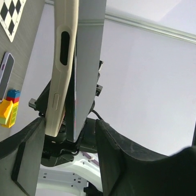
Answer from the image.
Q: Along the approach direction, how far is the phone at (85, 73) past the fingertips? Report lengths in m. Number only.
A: 0.017
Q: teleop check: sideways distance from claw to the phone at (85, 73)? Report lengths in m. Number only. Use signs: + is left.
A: -0.013
